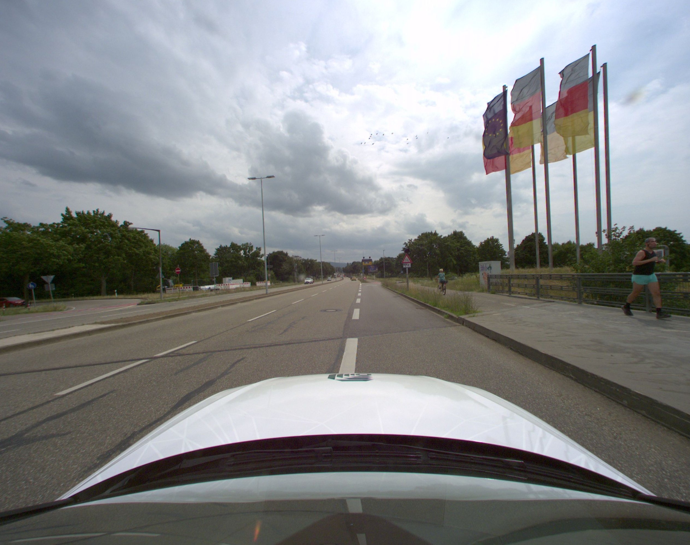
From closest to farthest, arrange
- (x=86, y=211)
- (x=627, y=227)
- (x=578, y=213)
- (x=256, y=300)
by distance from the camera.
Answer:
(x=627, y=227) < (x=256, y=300) < (x=578, y=213) < (x=86, y=211)

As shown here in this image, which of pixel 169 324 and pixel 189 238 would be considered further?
pixel 189 238

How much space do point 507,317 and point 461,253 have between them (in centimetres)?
7193

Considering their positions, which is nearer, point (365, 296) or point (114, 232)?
point (365, 296)

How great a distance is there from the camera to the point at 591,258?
12059mm

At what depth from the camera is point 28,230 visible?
3099 centimetres

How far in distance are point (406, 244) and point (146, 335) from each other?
66.2 metres

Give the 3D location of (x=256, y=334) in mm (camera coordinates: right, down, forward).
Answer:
(-2381, 1649, 7154)

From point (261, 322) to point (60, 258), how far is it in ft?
120

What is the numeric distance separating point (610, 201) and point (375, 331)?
30.3 meters

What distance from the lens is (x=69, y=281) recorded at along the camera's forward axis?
53.8 meters

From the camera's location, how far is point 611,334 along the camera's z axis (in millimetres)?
5145

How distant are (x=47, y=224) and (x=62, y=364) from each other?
41.2m

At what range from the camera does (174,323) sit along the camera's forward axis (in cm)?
942

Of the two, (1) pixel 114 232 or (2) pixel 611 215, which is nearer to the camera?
(2) pixel 611 215

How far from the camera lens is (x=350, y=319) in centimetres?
947

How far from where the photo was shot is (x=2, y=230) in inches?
1177

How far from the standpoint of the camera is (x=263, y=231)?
76.2 ft

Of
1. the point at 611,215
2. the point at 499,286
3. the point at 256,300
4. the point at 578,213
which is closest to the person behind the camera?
the point at 499,286

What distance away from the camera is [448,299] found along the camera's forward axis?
32.9 ft

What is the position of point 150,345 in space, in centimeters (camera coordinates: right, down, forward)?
(-460, 170, 630)

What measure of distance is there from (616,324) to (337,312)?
8394mm

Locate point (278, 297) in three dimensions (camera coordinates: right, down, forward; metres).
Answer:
(-5.36, 1.98, 21.40)
